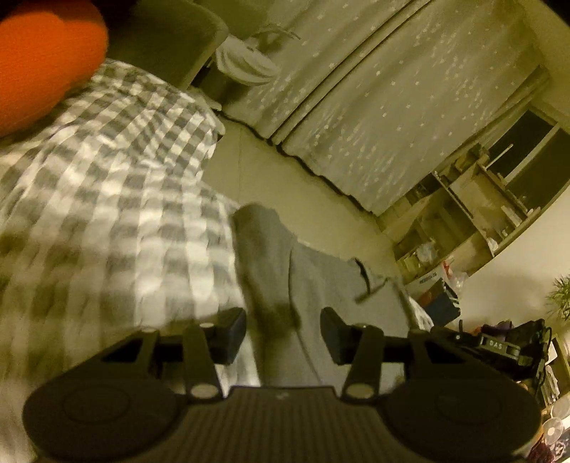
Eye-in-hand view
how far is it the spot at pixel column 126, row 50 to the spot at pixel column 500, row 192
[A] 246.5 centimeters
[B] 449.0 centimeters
A
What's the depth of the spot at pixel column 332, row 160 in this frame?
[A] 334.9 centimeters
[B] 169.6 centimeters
B
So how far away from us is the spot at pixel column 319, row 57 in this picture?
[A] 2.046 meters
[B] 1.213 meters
B
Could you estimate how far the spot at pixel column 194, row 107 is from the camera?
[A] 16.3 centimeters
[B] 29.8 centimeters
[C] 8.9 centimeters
B
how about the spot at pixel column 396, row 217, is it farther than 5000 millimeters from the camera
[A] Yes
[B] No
B
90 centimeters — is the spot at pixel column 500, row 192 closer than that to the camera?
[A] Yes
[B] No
B
